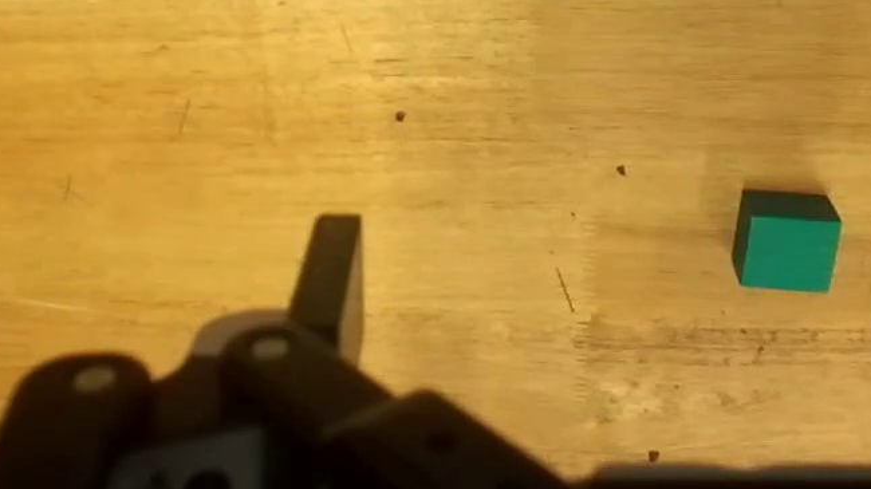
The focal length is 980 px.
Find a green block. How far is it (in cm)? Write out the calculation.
Pixel: (789, 220)
Endpoints: (735, 236), (838, 245)
Apparent size = √((838 − 735)² + (245 − 236)²) = 103 px
True size ≈ 3.8 cm
Distance from the camera = focal length × true size / apparent size = 980 × 3.8 / 103 = 36.2 cm
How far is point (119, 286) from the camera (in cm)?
44.7
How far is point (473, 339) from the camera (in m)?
0.44
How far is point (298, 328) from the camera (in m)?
0.12
